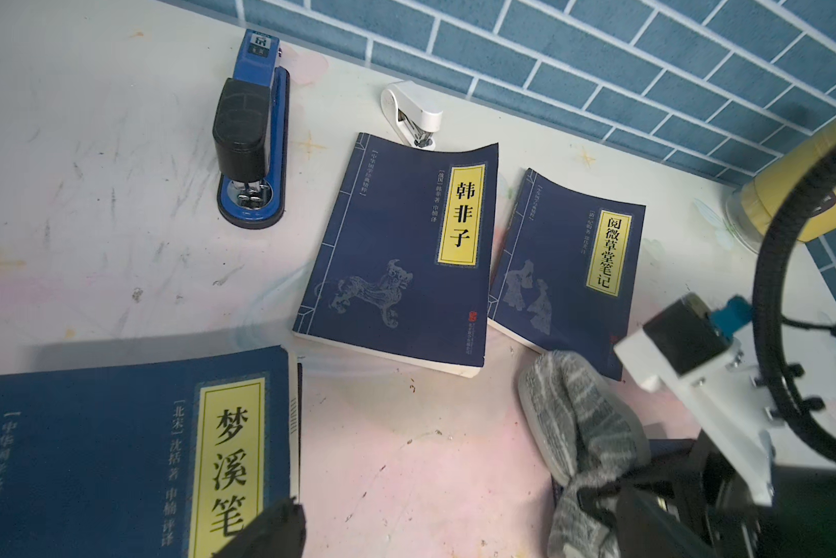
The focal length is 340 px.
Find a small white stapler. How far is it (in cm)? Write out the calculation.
Pixel: (414, 113)
Edges: (393, 128), (436, 102)
Size in pixels = sqrt((436 - 393)^2 + (128 - 102)^2) = 50 px
Physical size ≈ 4.7 cm
Distance from the camera = focal length * physical size / size in pixels = 340 * 4.7 / 50 = 32.0 cm
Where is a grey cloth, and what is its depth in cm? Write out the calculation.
Pixel: (587, 430)
Edges: (552, 475), (648, 459)
Size in pixels = sqrt((648 - 552)^2 + (475 - 459)^2) = 97 px
Physical size ≈ 6.3 cm
Distance from the camera = focal length * physical size / size in pixels = 340 * 6.3 / 97 = 22.1 cm
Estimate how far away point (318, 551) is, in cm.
18.7
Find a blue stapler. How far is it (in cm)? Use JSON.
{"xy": [254, 100], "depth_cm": 21.6}
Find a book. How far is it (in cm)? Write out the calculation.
Pixel: (400, 277)
Edges: (328, 224), (490, 262)
Size in pixels = sqrt((490 - 328)^2 + (262 - 224)^2) = 166 px
Physical size ≈ 12.6 cm
Distance from the camera = focal length * physical size / size in pixels = 340 * 12.6 / 166 = 25.8 cm
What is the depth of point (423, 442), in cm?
22.9
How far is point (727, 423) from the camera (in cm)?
16.2
